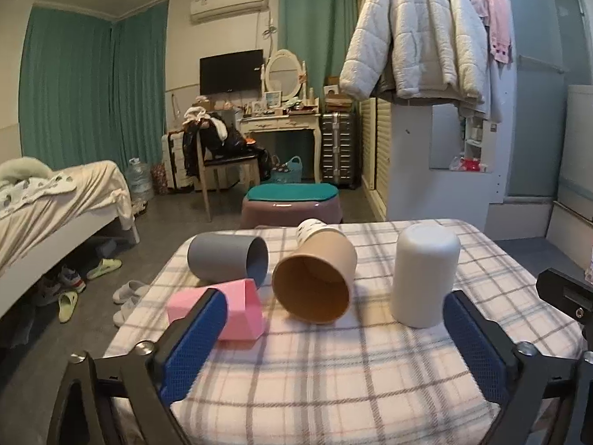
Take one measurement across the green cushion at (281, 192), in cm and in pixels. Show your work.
True size: about 30.8 cm
Edges: (247, 192), (338, 192)
Size in the image = 338 - 247 = 91 px
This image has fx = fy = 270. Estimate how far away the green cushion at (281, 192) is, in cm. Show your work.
Distance = focal length * true size / size in the image = 270 * 30.8 / 91 = 91.4 cm
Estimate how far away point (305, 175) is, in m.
2.626
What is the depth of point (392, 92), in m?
1.040
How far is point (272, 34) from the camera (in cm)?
229.1
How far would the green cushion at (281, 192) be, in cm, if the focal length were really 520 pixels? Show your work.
Distance = focal length * true size / size in the image = 520 * 30.8 / 91 = 176.0 cm
